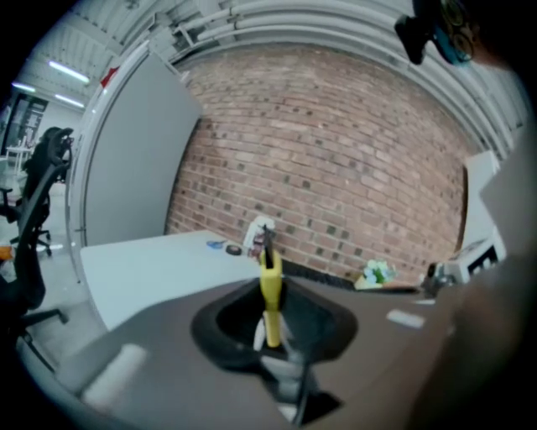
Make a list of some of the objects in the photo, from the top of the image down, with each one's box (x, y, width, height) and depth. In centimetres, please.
- blue scissors: [206, 240, 21, 9]; 53.6 cm
- black tape roll: [226, 244, 16, 12]; 51.2 cm
- potted flower plant: [355, 260, 42, 29]; 38.1 cm

